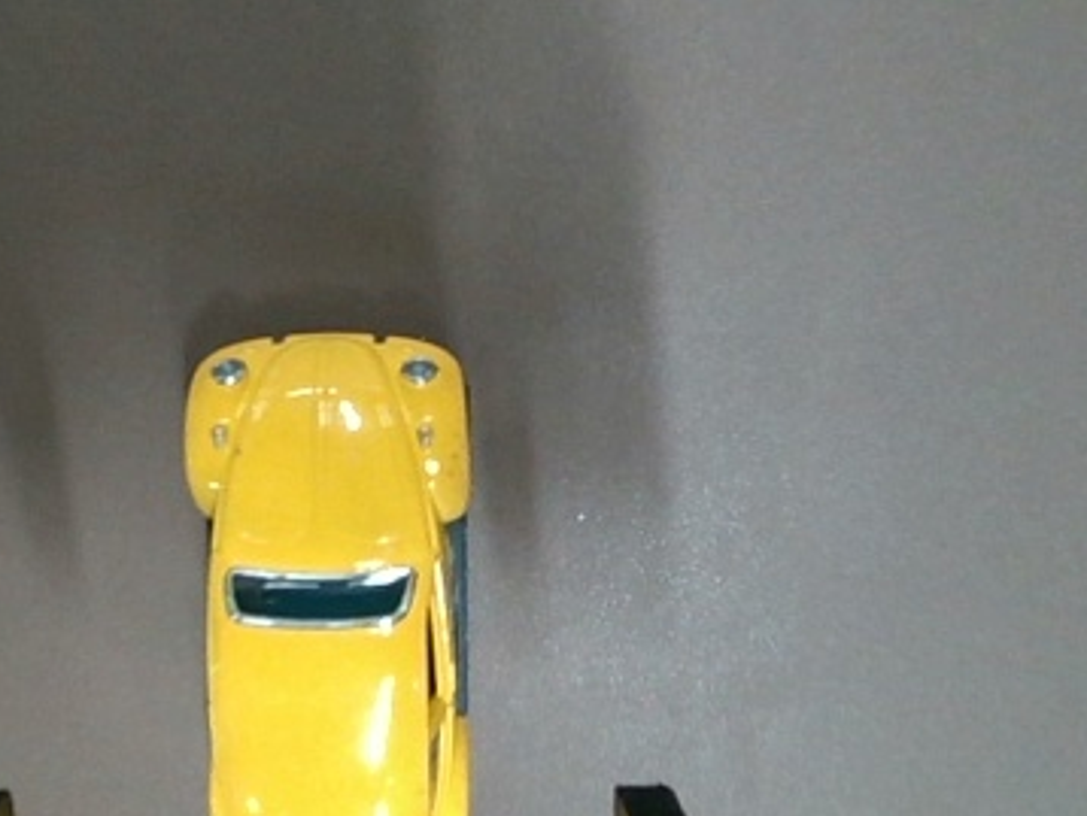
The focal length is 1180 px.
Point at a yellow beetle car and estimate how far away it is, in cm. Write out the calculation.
Position in the image: (323, 438)
Opposite edges: (207, 626), (466, 626)
Span in the image = 466 - 207 = 259 px
Actual span ≈ 3.8 cm
Depth = focal length × actual span / span in the image = 1180 × 3.8 / 259 = 17.3 cm
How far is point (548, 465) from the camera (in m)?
0.20
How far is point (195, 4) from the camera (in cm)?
18.8
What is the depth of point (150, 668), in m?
0.21
